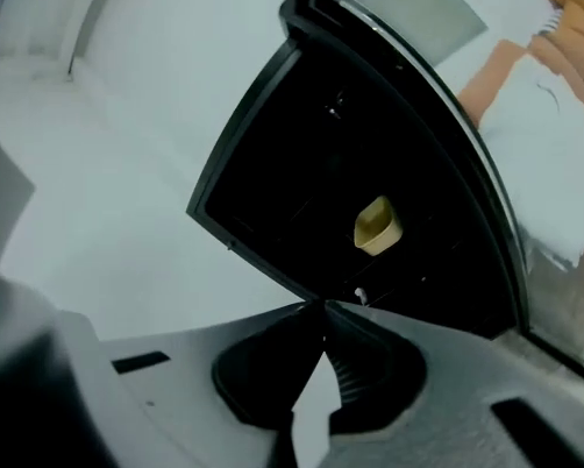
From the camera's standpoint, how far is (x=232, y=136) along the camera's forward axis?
0.798 ft

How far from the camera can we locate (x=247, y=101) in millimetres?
211

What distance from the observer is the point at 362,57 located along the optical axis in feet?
0.360

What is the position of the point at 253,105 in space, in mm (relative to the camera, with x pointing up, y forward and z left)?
(178, 212, 61)

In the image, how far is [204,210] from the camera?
320 mm

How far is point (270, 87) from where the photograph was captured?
19.4 centimetres

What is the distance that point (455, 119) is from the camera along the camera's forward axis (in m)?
0.104

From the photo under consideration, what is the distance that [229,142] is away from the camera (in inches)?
9.80

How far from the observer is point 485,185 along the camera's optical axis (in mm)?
124

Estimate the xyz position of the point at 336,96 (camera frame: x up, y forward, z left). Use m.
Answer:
(0.207, 0.212, -0.060)

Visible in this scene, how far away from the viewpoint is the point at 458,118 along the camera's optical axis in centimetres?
10.2
